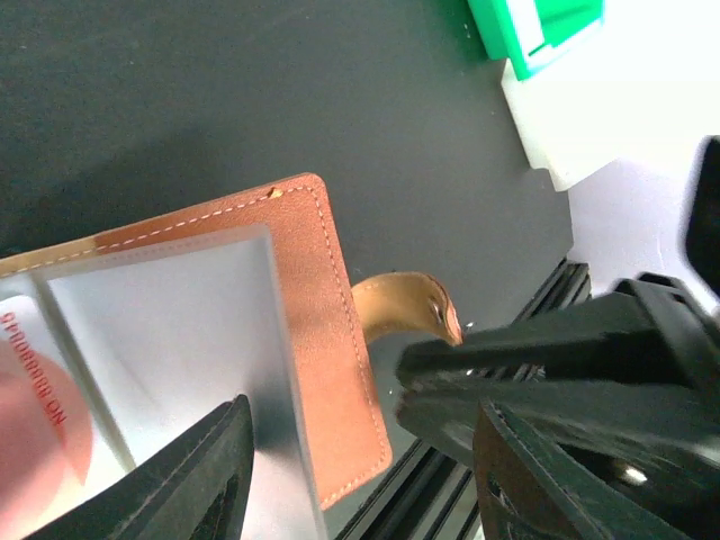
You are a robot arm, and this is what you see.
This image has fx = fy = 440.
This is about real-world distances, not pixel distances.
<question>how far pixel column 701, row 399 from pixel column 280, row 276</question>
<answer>The actual distance between pixel column 701, row 399 and pixel column 280, row 276 is close to 11.5 cm.</answer>
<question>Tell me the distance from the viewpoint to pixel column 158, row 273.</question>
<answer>The camera is separated from pixel column 158, row 273 by 9.4 cm.</answer>
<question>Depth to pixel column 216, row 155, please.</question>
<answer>Along the camera's viewing axis, pixel column 216, row 155 is 14.6 cm out.</answer>
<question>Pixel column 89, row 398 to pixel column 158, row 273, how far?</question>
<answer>Going straight from pixel column 89, row 398 to pixel column 158, row 273 covers 3.5 cm.</answer>
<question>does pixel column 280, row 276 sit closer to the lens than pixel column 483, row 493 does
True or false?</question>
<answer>false</answer>
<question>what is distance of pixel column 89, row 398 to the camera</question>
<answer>In camera coordinates, pixel column 89, row 398 has a depth of 10.0 cm.</answer>
